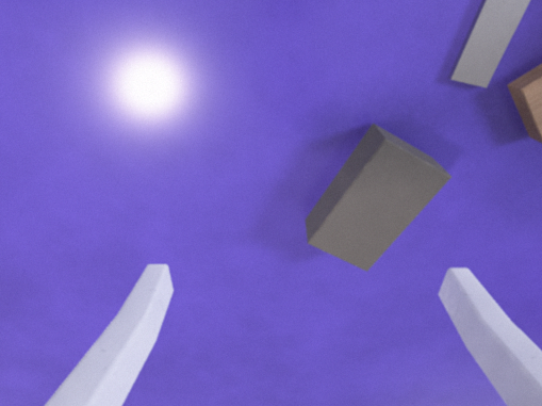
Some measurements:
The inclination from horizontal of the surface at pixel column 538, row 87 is 1 degree.
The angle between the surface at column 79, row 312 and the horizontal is 0 degrees.
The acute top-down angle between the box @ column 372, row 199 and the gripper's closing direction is 62 degrees.
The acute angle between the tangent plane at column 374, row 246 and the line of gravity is 90 degrees.
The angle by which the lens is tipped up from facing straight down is 30 degrees.
